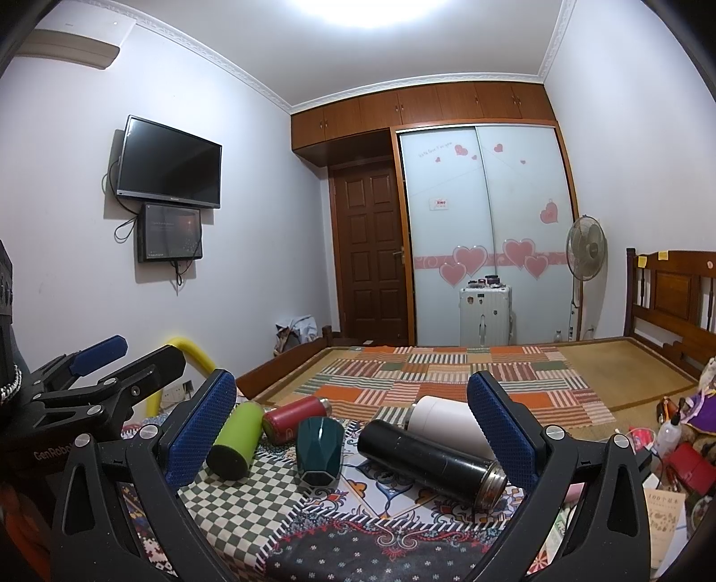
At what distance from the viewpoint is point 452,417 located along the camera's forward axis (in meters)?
0.333

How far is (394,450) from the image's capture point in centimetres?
31.2

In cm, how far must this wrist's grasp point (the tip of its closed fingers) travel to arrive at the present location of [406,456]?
24.2

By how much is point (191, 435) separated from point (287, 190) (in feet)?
8.581

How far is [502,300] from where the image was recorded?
167.3 cm

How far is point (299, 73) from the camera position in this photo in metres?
1.778

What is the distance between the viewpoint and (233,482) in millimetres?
308

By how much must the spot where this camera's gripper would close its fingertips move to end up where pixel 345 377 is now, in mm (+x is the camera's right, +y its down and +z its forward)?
(-24, 315, 1049)

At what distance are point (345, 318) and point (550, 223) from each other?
2390mm

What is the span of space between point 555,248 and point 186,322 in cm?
269.5

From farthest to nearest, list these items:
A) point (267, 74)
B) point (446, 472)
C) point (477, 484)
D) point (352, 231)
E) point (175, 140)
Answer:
1. point (352, 231)
2. point (267, 74)
3. point (175, 140)
4. point (446, 472)
5. point (477, 484)

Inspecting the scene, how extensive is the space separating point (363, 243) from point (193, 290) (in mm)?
1994

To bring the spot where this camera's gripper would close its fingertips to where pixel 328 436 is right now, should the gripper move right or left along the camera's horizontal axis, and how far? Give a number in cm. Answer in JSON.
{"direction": "left", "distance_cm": 3.1}

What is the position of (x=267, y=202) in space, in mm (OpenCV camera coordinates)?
(-687, -782, 2130)

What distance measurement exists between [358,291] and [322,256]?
56.5 cm

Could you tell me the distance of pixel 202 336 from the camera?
4.818 feet

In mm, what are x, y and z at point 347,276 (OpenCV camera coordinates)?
(-38, -230, 3147)

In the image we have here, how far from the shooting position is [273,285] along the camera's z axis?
2.208 meters

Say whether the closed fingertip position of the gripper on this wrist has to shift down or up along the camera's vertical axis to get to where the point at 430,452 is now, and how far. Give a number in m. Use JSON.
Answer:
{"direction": "down", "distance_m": 0.150}

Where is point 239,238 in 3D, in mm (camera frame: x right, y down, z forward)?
(-783, -412, 1822)

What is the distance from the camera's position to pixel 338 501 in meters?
0.279

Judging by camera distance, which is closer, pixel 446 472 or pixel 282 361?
pixel 446 472

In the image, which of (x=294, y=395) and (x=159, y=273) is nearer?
(x=294, y=395)

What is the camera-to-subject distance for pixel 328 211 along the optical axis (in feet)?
10.193

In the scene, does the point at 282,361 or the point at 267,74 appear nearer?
the point at 282,361

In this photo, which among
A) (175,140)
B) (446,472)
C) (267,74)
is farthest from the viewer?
(267,74)

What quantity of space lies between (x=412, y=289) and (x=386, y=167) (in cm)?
146.8
